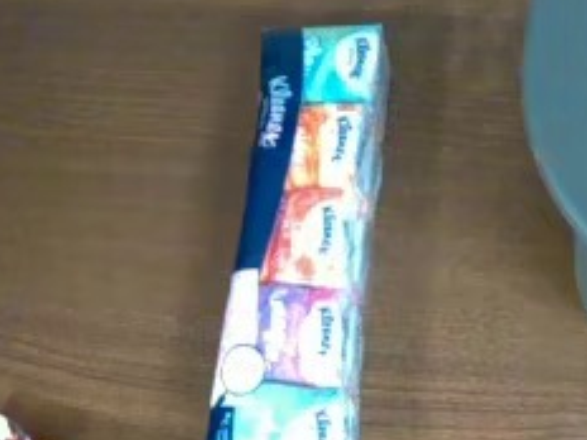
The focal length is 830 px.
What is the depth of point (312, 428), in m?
0.420
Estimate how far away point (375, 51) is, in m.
0.480
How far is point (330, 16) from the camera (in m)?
0.561
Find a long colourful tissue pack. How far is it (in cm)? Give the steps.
Location: (287, 390)
Endpoints: (239, 250), (367, 262)
Size in the image = sqrt((367 - 239)^2 + (262 - 250)^2) = 129 px
Physical size ≈ 7.1 cm
Depth = focal length * physical size / size in the image = 830 * 7.1 / 129 = 45.7 cm
